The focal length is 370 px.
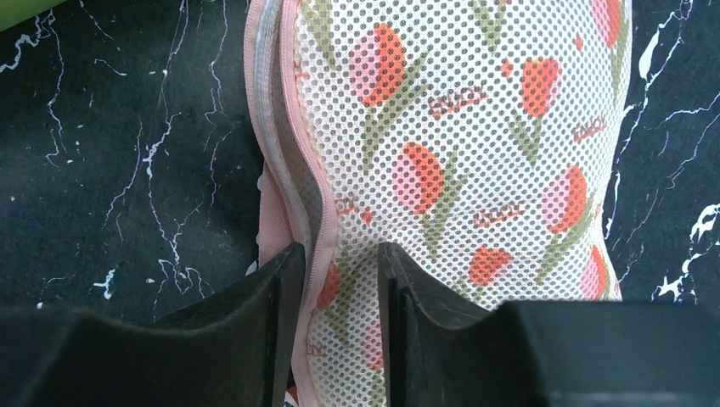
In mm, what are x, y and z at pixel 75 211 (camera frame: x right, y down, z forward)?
(-132, 2, 168)

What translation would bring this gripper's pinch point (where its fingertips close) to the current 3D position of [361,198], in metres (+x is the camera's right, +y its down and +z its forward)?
(0.009, -0.021, -0.001)

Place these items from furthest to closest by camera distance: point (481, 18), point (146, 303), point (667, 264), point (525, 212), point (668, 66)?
point (667, 264) > point (668, 66) > point (146, 303) > point (525, 212) > point (481, 18)

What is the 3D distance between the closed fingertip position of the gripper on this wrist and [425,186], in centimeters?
4.3

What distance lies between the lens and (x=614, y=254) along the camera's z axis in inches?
9.45

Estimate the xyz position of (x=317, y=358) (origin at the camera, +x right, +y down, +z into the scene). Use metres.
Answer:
(-0.019, 0.068, 0.165)

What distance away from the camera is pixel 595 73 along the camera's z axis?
151mm

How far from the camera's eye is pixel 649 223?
24.0 centimetres

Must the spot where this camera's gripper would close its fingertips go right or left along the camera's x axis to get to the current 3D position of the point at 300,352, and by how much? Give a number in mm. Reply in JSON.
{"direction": "left", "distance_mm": 19}

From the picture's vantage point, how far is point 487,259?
0.532ft

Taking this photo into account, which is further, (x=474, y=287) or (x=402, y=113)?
(x=474, y=287)

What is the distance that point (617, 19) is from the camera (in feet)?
0.500

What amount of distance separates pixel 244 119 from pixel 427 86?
8.8cm

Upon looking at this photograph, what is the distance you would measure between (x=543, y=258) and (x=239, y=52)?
16.7 centimetres

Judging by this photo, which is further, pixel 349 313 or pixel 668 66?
pixel 668 66

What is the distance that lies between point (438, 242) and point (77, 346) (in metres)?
0.140

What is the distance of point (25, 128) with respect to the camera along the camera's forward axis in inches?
6.20

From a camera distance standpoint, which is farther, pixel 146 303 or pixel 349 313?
pixel 146 303

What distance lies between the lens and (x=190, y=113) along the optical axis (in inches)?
6.68

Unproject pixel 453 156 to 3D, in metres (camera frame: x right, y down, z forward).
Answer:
(0.037, -0.020, 0.148)

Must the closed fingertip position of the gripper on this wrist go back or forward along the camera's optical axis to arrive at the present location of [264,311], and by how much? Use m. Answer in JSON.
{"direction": "back", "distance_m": 0.072}

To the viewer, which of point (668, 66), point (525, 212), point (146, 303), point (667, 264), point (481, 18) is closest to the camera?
point (481, 18)

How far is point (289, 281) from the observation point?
0.113 m

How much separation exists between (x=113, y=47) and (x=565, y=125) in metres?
0.195

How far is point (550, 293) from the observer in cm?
17.0

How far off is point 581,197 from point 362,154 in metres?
0.097

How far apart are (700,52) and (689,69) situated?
1.2 centimetres
